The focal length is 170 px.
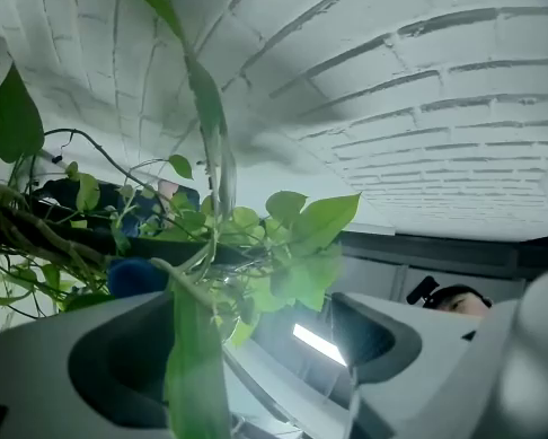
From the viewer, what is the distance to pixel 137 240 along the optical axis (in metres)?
0.332

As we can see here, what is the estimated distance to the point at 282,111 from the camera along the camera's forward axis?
0.946 feet

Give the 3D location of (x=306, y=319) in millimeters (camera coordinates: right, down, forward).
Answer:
(598, 1804, 2822)

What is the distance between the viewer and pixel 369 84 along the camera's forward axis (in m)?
0.189

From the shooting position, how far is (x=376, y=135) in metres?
0.306

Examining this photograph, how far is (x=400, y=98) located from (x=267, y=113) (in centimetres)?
23.4

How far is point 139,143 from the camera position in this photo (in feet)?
1.586

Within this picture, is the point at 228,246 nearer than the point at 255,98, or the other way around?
the point at 255,98

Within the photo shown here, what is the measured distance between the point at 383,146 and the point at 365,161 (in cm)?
9.3

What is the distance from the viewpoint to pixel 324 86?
21.4 centimetres

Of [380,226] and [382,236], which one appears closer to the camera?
[380,226]

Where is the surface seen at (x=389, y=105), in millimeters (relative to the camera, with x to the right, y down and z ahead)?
(192, -181, 218)

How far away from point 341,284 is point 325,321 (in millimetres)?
902

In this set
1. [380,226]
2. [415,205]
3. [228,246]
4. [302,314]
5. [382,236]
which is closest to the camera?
[228,246]

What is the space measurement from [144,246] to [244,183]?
573mm

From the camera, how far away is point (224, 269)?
48.7 cm

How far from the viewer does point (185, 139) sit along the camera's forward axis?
439 millimetres
